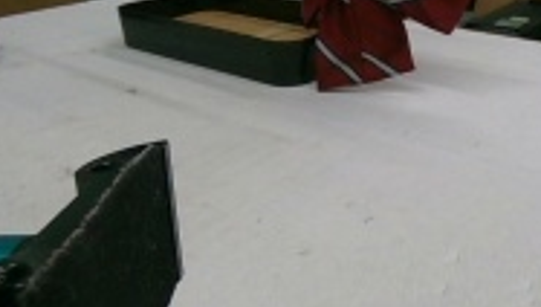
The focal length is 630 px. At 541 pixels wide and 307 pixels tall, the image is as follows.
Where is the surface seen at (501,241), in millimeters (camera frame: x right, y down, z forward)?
(90, 34, 233)

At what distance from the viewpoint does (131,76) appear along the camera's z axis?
45.7 cm

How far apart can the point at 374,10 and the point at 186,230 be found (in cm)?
19.9

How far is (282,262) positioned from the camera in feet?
0.779

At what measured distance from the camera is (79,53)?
51.8 cm

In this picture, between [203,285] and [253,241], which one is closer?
[203,285]

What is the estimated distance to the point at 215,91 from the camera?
41.5 centimetres

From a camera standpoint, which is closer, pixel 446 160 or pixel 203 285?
pixel 203 285

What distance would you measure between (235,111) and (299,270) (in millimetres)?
167

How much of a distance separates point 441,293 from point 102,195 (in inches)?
6.06

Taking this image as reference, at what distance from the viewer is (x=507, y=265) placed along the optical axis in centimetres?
21.9

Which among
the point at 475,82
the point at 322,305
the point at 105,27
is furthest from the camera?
the point at 105,27

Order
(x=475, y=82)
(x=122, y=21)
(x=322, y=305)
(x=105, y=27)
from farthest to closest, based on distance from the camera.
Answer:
(x=105, y=27), (x=122, y=21), (x=475, y=82), (x=322, y=305)

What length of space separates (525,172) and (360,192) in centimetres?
7.9

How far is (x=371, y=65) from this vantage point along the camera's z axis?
39.1 cm

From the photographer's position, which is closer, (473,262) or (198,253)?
(473,262)

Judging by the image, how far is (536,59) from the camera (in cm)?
42.1

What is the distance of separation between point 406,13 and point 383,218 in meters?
0.167

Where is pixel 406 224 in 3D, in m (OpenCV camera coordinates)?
(0.056, 0.029, 0.252)

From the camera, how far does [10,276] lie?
6.9 centimetres

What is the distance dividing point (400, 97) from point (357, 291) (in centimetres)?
18.9

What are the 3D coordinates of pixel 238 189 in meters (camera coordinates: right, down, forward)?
(-0.013, 0.016, 0.291)

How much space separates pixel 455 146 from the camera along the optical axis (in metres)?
0.311
